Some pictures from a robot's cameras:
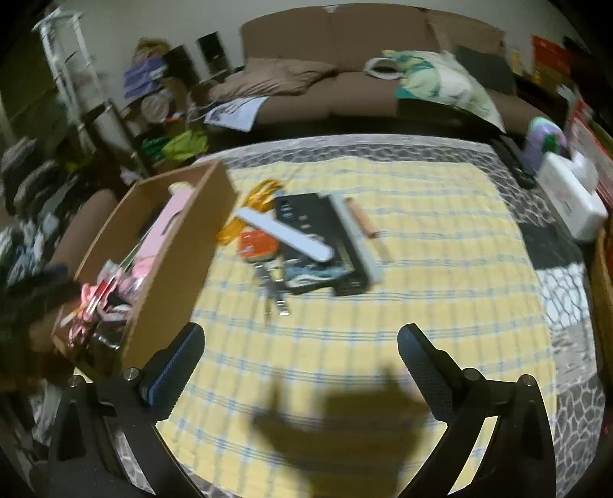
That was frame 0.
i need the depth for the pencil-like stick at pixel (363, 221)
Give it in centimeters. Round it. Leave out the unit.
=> 31
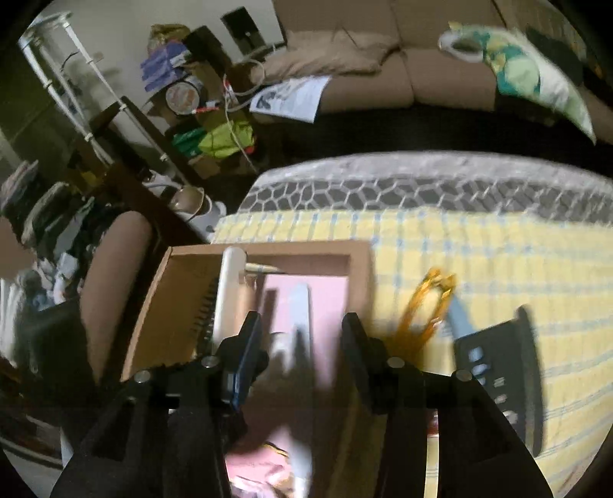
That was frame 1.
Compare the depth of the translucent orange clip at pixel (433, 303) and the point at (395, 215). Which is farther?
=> point at (395, 215)
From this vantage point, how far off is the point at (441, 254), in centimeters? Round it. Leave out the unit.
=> 22
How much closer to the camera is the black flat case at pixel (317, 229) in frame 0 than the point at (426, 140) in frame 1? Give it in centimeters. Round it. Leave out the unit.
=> 37
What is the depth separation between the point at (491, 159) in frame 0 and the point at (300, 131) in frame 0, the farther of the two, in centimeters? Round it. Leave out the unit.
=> 57
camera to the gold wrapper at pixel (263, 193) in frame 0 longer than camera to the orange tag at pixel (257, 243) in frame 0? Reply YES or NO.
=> YES.
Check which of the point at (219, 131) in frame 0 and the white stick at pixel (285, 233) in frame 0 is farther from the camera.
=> point at (219, 131) in frame 0
